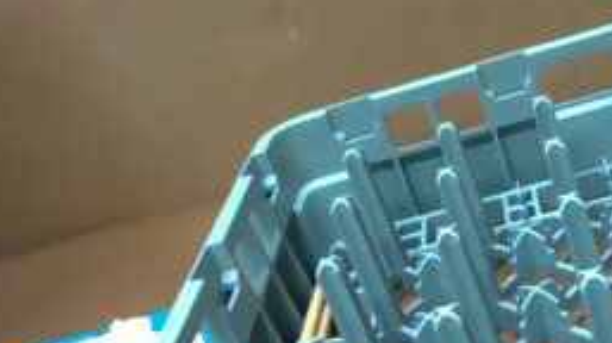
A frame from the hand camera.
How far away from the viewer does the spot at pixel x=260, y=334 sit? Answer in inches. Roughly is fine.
15 inches
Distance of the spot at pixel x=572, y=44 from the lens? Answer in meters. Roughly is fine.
0.43 meters
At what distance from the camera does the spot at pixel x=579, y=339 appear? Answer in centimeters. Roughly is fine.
33 centimeters
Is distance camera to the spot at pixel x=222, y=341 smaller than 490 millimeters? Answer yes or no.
Yes
